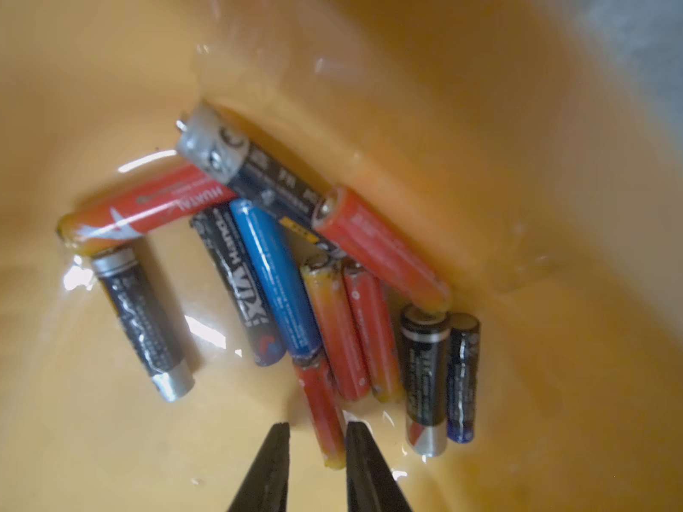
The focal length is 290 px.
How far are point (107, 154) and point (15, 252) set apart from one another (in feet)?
0.12

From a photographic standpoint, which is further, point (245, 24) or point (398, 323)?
point (398, 323)

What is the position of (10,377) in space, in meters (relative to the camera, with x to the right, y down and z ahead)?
(-0.105, 0.036, 0.080)

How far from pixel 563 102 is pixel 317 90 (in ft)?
0.21

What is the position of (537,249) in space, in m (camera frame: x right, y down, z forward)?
(0.060, -0.001, 0.095)

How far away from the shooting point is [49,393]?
0.08 m

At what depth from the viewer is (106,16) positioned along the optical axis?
2.37 inches

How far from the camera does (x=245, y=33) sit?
0.07 metres

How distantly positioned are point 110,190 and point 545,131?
4.58 inches

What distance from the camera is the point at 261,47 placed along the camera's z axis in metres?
0.07

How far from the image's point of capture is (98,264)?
0.221 feet

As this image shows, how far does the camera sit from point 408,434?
0.10 metres

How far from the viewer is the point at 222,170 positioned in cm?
6.0

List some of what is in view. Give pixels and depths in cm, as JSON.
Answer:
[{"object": "red battery", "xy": [324, 412], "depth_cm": 8.8}]

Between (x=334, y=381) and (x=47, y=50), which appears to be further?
(x=334, y=381)

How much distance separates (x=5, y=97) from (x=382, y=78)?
0.09 metres

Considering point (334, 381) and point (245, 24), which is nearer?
point (245, 24)

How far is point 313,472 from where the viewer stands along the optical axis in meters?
0.11
